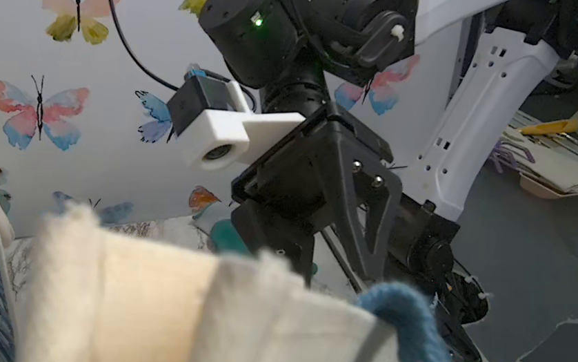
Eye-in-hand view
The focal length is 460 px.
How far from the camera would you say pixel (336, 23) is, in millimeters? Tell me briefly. The z-distance from the camera to pixel (336, 23) is 358 millimeters.
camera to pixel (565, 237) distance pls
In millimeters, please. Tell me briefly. The distance from the camera to pixel (565, 237) is 814 millimeters.
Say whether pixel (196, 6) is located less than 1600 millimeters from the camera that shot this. yes
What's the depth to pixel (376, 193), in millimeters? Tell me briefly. The range from the camera to pixel (376, 193) is 295 millimeters.
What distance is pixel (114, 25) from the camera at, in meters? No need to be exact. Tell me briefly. Looking through the camera, pixel (114, 25) is about 0.65 meters away.
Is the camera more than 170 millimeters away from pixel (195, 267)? no
